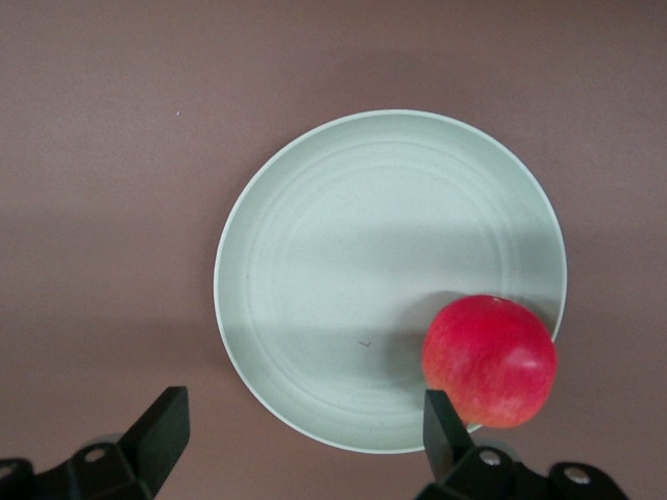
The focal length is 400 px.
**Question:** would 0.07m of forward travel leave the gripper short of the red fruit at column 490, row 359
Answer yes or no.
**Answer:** no

